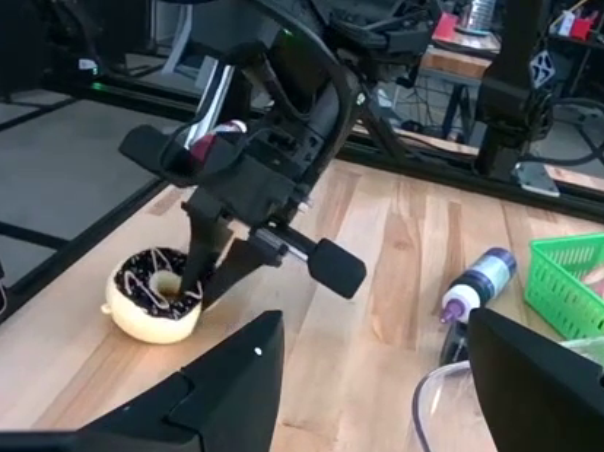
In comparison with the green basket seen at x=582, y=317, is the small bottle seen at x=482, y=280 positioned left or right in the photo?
left
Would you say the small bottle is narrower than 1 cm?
No.
